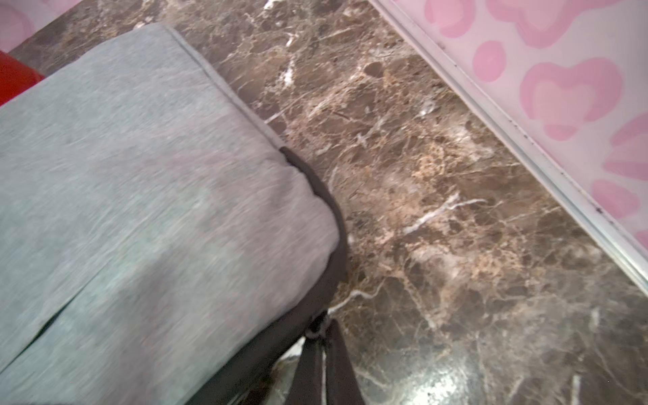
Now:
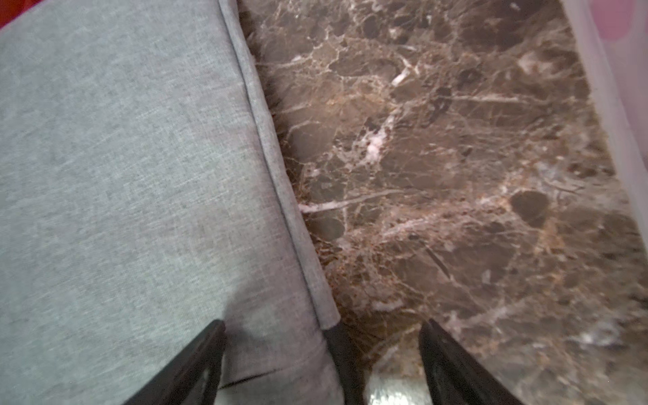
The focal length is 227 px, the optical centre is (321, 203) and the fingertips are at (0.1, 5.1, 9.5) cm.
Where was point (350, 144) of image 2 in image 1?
[274, 82]
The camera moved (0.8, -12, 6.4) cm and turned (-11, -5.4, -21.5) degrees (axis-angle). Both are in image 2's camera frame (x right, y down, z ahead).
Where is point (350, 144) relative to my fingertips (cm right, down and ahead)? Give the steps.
Same point in image 1: (274, 82)
Lens distortion: small, but non-square pixels can throw off triangulation
Depth ≈ 12.9 cm
Right of the camera ≈ 1.6 cm
Down from the camera ≈ -3.1 cm
From the fingertips = (right, down, depth) − fingertips = (1.6, -3.1, 12.9) − (0.1, 5.1, 9.5) = (1.5, -8.2, 3.4) cm
If I closed now, would that point be between the fingertips? no
